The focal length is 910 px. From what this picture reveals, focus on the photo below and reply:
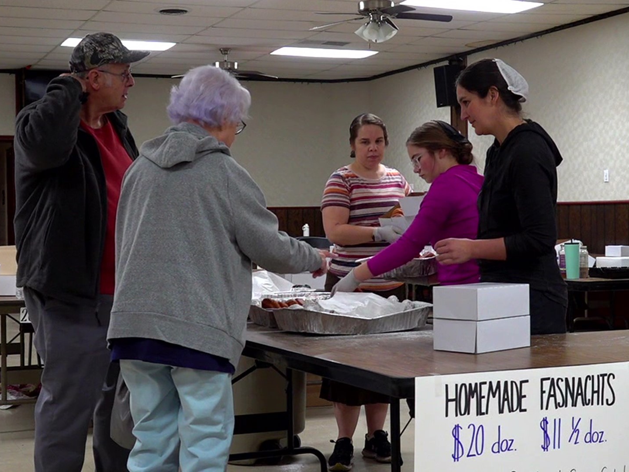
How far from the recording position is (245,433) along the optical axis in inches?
150

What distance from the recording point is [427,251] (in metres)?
3.39

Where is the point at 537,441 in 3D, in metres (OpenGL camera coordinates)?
(0.50, -0.46, -2.01)

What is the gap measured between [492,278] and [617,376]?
0.49 m

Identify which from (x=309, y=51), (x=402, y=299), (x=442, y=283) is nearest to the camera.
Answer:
(x=442, y=283)

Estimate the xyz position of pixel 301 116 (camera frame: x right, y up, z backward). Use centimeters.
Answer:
(-19, 170, -1298)

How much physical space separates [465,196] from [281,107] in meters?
10.3

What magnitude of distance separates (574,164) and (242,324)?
7.26 m

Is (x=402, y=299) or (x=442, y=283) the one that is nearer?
(x=442, y=283)

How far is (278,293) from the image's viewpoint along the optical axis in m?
3.03

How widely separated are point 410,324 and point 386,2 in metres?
4.89

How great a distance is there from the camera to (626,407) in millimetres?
2107

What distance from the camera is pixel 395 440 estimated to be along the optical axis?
2.06 meters

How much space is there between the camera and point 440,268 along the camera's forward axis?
9.74 feet

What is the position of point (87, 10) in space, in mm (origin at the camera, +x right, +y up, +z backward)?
(-2001, 1982, -8051)

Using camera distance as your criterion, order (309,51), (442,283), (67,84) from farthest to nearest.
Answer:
(309,51), (442,283), (67,84)

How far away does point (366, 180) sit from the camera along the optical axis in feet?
12.8

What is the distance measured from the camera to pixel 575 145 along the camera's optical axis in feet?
28.8

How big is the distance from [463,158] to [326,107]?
10.2 meters

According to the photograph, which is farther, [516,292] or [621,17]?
[621,17]

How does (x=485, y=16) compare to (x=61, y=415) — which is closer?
(x=61, y=415)

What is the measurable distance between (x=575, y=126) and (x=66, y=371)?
23.4 ft

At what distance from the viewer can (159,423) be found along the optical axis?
214 cm
